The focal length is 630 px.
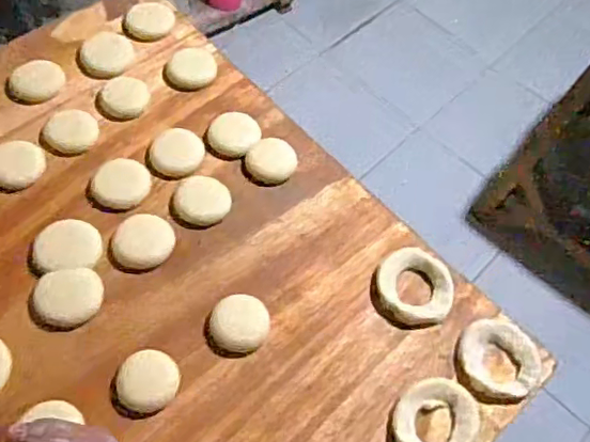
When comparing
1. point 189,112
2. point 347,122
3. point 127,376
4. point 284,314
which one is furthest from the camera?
point 347,122

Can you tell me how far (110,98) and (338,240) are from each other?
0.280 meters

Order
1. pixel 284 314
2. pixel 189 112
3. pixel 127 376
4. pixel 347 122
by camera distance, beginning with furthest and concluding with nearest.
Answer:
pixel 347 122
pixel 189 112
pixel 284 314
pixel 127 376

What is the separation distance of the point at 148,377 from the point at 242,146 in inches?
9.64

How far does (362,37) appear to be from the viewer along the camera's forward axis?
6.712 feet

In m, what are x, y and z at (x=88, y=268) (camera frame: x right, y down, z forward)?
(-0.183, 0.042, 0.548)

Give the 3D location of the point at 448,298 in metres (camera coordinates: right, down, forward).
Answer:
(0.135, 0.068, 0.575)

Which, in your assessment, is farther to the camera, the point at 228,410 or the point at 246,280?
the point at 246,280

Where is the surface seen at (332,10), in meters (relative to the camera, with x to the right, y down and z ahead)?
(0.135, -0.752, 2.203)

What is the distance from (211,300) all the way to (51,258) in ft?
0.474

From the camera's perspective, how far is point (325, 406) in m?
0.526

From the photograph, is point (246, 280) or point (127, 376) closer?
point (127, 376)

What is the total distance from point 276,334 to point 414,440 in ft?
0.446

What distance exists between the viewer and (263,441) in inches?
19.98

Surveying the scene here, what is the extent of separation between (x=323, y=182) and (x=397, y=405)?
221mm

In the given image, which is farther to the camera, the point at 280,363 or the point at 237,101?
the point at 237,101

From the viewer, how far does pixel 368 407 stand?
0.526m

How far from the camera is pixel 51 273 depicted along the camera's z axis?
0.536 metres

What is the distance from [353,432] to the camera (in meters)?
0.516

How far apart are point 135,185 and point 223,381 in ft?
0.676

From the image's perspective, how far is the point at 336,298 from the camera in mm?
575

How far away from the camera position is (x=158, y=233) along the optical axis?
1.891 ft

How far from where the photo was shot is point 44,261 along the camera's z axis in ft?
1.764
